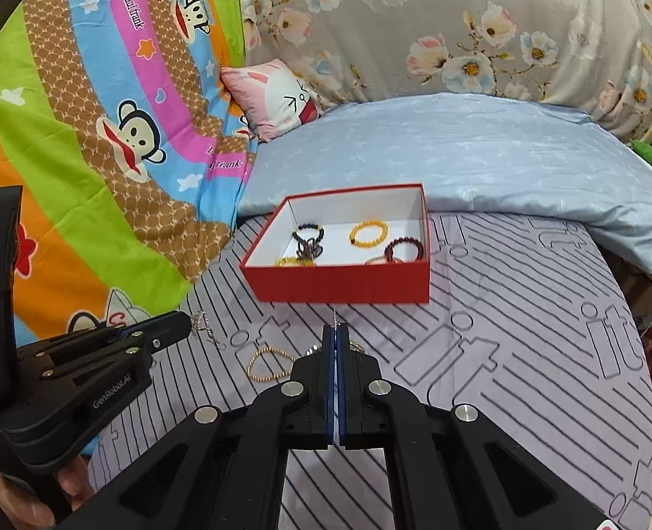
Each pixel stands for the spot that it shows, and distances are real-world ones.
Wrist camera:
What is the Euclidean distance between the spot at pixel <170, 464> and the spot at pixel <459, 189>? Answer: 47.5 cm
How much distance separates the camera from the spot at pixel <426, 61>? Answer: 81.5 cm
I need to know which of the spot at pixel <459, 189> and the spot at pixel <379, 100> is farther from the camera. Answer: the spot at pixel <379, 100>
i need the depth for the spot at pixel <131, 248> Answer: 39.2 cm
